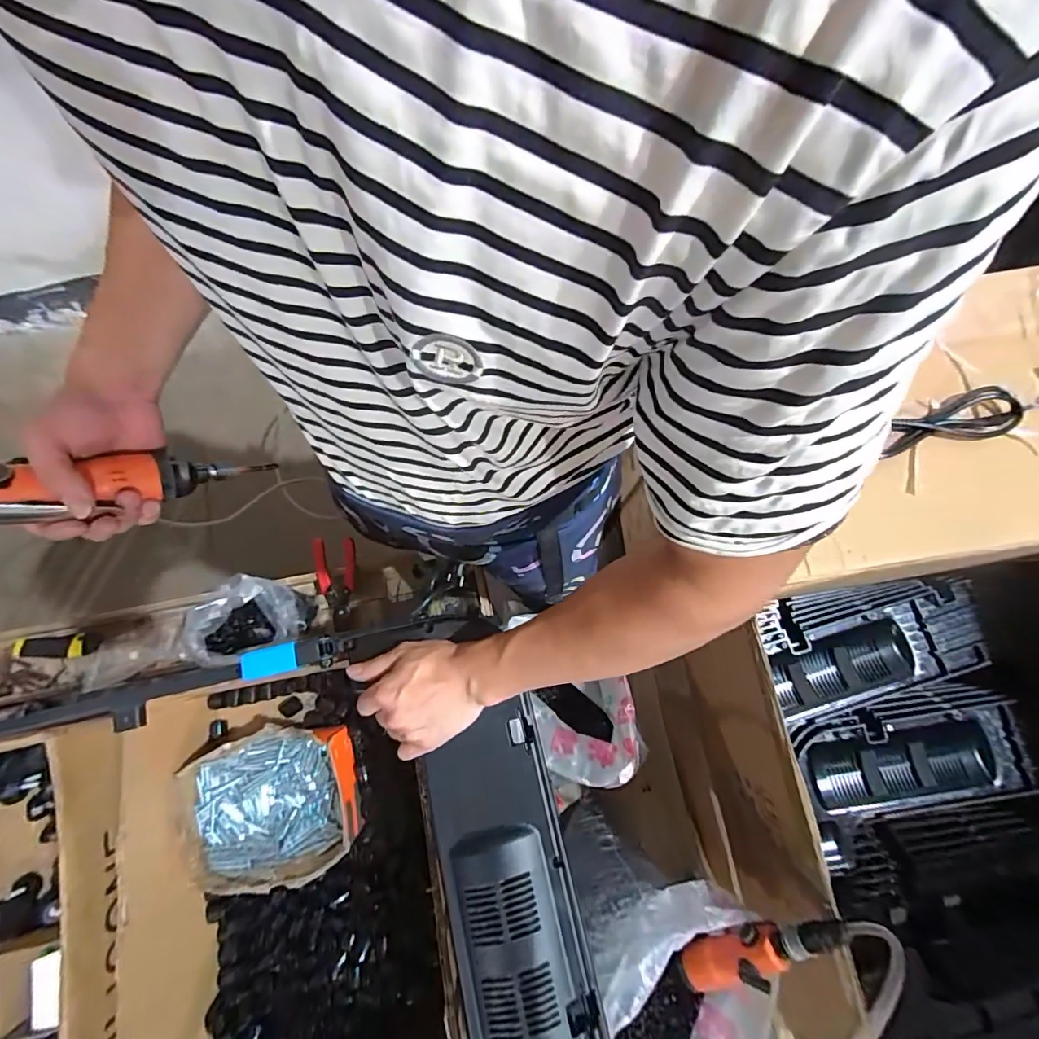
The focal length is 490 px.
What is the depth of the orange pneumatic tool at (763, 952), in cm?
48.6
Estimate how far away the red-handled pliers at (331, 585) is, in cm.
85.0
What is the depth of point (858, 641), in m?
0.687
